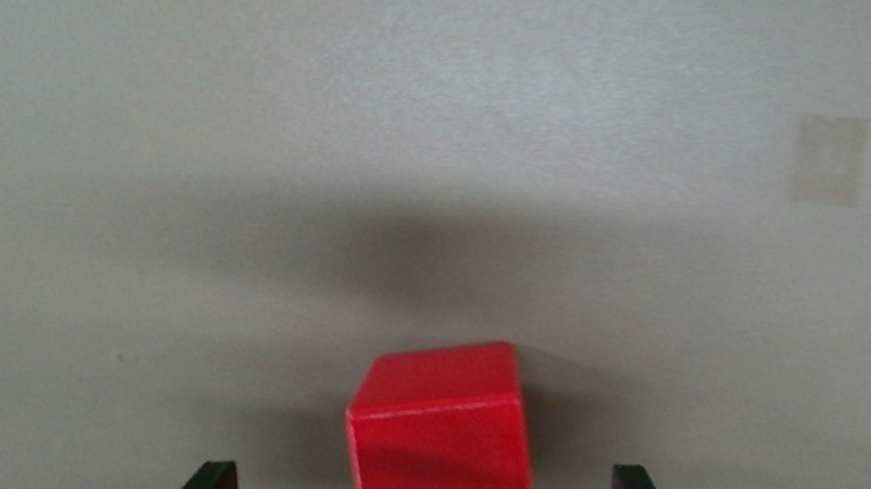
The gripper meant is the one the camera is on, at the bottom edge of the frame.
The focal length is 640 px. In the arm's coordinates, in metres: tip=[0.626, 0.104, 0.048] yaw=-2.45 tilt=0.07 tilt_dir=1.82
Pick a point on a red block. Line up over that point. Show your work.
Red block: at (434, 419)
Spot straight below the gripper: (429, 465)
Offset right in the image ≈ 0.002 m
Offset up in the image ≈ 0.014 m
Image right, in the arm's axes = (cos(yaw), sin(yaw)) = (cos(-2.45), sin(-2.45)) = (-0.770, -0.638)
Image up, in the arm's axes = (-sin(yaw), cos(yaw)) = (0.638, -0.770)
Move = offset right · image right + offset up · image up = 0.002 · (-0.770, -0.638) + 0.014 · (0.638, -0.770) = (0.007, -0.012) m
New position = tip + move = (0.626, 0.104) + (0.007, -0.012) = (0.633, 0.092) m
Length of the move = √(0.007² + (-0.012)²) = 0.014 m
Already lined up (within 0.02 m)? 0.014 < 0.02, so yes
